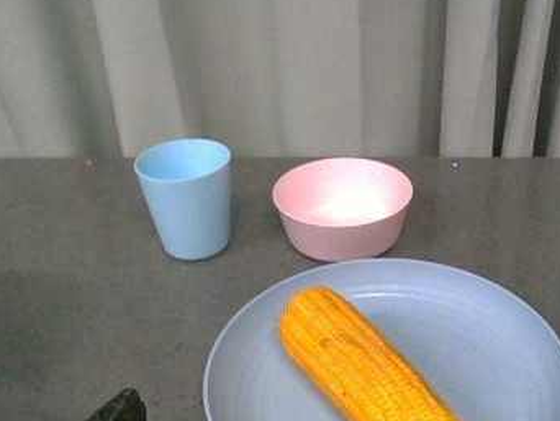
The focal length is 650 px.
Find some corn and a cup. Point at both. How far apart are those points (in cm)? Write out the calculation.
Corn: pixel (372, 385), depth ≈ 36.6 cm
Cup: pixel (184, 197), depth ≈ 50.4 cm
Gap in the image plane ≈ 18.6 cm
Depth gap = 50.4 − 36.6 = 13.8 cm
Straight-line distance = √(gap in the image plane² + depth gap²) = √(18.6² + 13.8²) = 23.2 cm
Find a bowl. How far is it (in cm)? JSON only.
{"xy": [341, 207], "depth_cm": 60.2}
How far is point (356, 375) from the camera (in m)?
0.37
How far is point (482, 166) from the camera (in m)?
0.70
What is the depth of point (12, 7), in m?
0.63
